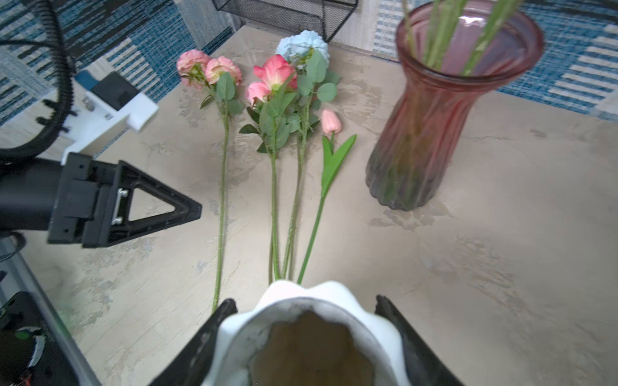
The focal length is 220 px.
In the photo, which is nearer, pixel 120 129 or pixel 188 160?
pixel 120 129

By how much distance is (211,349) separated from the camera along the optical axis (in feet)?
0.234

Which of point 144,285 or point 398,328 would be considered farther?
point 144,285

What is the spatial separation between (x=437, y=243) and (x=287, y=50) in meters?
0.414

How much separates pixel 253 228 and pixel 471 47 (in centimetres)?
33.1

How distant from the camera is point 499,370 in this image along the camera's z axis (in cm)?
24.1

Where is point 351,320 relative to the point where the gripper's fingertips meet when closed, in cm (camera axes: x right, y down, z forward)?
(1.6, -0.7, -1.7)

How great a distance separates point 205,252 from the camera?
349mm

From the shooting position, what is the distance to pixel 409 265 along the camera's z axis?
30.0 centimetres

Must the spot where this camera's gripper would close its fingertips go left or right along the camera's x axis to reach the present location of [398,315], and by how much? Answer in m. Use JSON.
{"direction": "right", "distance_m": 0.035}

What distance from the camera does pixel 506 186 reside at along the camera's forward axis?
1.080 feet

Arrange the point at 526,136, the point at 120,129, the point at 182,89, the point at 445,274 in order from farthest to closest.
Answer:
the point at 182,89 > the point at 526,136 > the point at 445,274 > the point at 120,129

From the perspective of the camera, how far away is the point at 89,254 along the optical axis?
37.6 centimetres

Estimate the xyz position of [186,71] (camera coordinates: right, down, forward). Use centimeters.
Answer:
(-27.0, -25.3, 49.1)

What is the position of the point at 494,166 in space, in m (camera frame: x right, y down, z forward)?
(0.303, -0.037, 0.346)

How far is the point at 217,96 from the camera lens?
46.6 centimetres

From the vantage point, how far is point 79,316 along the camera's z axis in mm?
331

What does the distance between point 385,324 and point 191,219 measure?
0.227 m

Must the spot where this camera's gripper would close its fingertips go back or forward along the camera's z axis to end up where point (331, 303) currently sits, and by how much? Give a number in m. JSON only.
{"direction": "back", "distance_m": 0.017}

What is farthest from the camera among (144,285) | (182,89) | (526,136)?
(182,89)

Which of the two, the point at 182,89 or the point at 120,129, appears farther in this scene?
the point at 182,89

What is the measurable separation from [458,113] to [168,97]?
24.13 inches

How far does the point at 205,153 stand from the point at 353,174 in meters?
0.300

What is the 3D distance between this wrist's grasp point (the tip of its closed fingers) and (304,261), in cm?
22.9

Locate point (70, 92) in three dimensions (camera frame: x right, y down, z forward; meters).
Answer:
(-0.216, -0.084, 0.199)

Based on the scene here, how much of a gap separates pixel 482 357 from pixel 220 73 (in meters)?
0.623

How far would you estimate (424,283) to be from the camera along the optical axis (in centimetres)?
28.9
